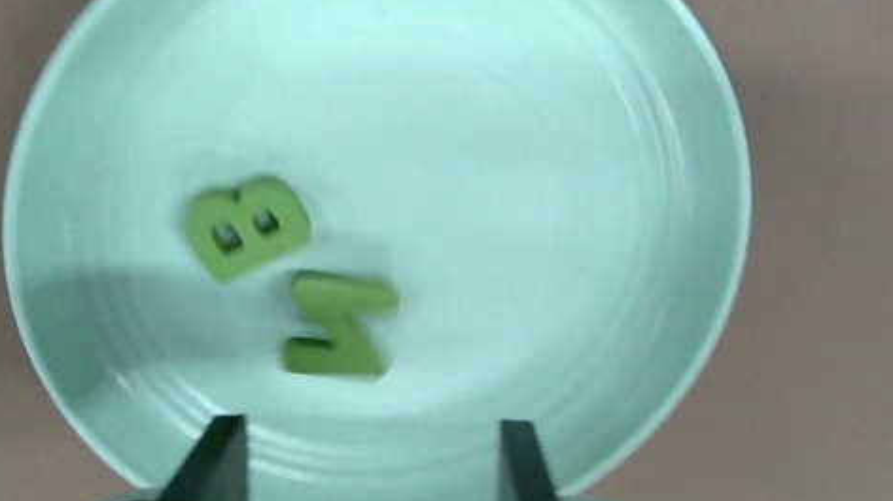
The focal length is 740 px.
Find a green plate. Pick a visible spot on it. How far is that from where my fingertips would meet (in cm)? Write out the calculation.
Where the fingertips would meet: at (372, 476), depth ≈ 16.4 cm
Green plate: at (490, 106), depth ≈ 20.4 cm
Ahead = object depth - fingertip depth = 20.4 - 16.4 = 4.0 cm
Right of the fingertips ≈ 3.0 cm
Down from the fingertips ≈ -8.8 cm
Total distance = √(ahead² + right² + down²) = √(4.0² + 3.0² + (-8.8)²) = 10.1 cm
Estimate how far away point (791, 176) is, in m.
0.234
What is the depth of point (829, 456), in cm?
28.3
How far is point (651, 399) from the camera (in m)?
0.218
